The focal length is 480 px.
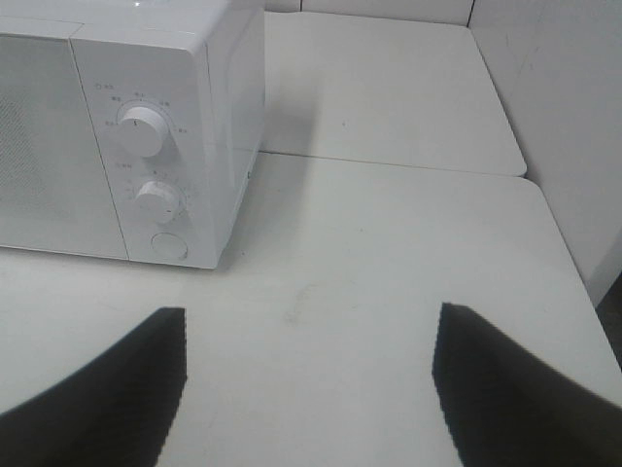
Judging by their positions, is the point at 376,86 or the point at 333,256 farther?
the point at 376,86

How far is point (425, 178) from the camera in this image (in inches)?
26.33

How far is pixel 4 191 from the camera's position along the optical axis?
459mm

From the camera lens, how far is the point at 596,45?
0.571m

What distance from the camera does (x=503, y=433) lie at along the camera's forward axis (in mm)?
87

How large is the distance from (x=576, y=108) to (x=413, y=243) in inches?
10.44

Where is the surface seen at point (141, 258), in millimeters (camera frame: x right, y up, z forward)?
(-174, -44, 501)

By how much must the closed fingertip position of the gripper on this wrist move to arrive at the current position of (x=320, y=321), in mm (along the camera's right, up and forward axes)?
(9, -74, 361)

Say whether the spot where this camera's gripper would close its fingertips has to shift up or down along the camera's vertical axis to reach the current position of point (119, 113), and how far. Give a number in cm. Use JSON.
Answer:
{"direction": "up", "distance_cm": 11.2}

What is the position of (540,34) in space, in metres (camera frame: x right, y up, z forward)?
(0.337, 0.264, 0.719)

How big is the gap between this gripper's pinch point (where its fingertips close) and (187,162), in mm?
320

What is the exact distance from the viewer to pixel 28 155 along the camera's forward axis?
0.427 m

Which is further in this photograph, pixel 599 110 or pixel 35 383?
pixel 599 110

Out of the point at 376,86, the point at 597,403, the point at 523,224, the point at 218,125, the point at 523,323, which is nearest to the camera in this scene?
the point at 597,403

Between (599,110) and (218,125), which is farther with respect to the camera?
(599,110)

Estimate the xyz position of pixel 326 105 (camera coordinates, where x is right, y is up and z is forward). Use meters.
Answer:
(0.025, 0.178, 0.788)

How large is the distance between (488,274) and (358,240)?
149 mm

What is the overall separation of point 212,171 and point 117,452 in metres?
0.368

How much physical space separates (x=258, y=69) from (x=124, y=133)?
26.8 cm

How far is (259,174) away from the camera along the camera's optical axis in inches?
25.59

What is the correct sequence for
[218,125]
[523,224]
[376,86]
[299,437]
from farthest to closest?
[376,86]
[523,224]
[218,125]
[299,437]

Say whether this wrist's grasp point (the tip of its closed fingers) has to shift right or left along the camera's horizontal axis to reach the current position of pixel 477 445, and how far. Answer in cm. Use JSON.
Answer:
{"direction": "right", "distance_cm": 3.3}

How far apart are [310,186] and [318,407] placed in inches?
11.84

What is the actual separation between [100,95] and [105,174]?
0.264ft

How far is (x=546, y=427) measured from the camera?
0.236ft

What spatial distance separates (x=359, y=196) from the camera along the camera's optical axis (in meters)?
0.631

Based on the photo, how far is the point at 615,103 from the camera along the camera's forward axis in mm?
525
